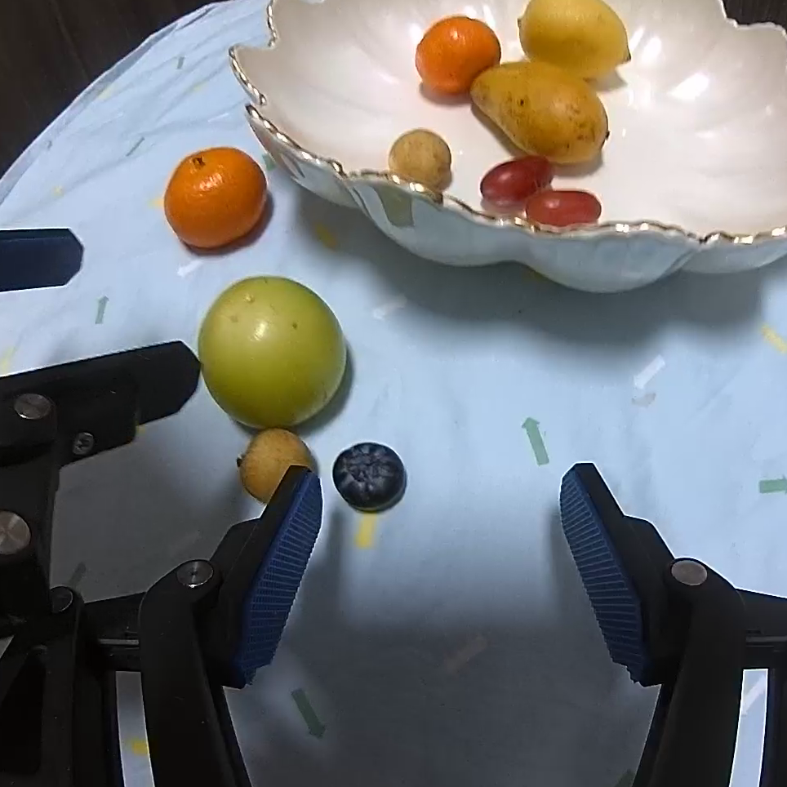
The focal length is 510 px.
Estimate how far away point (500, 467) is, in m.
0.156
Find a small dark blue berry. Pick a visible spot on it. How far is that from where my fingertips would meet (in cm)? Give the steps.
Where the fingertips would meet: pixel (443, 481), depth ≈ 12.9 cm
Small dark blue berry: pixel (366, 473), depth ≈ 14.5 cm
Forward = object depth − fingertip depth = 14.5 − 12.9 = 1.6 cm
Right of the fingertips ≈ -2.3 cm
Down from the fingertips ≈ 0.2 cm
Distance = √(forward² + right² + down²) = √(1.6² + (-2.3)² + 0.2²) = 2.8 cm
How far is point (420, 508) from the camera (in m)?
0.150
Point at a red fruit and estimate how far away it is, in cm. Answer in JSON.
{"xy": [557, 208], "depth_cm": 18.9}
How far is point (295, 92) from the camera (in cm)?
20.7
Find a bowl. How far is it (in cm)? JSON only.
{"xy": [720, 168], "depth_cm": 21.5}
